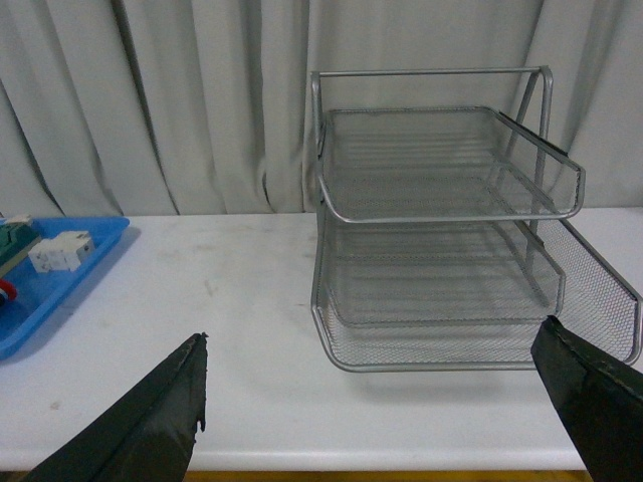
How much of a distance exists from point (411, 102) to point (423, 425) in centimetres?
48.7

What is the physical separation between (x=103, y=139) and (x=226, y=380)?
47.8 cm

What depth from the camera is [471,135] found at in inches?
26.39

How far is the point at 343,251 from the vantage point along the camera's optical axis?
2.076 ft

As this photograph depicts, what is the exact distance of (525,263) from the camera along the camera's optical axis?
20.43 inches

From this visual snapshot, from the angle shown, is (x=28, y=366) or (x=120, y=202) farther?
(x=120, y=202)

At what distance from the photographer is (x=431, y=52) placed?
0.604m

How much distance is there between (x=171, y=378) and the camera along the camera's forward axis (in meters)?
0.081

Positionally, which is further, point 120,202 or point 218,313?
point 120,202

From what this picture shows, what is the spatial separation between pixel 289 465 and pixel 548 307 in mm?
324

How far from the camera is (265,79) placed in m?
0.599

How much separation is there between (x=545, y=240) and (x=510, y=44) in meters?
0.332

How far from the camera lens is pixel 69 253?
58.8cm

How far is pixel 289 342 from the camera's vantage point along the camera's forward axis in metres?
0.472

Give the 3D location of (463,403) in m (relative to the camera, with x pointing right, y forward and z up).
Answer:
(0.139, 0.392, -0.155)

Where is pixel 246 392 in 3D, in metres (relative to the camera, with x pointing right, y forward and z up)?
(-0.078, 0.412, -0.151)

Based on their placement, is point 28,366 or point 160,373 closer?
point 160,373

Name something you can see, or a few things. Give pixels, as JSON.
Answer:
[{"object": "rack", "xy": [443, 221]}]
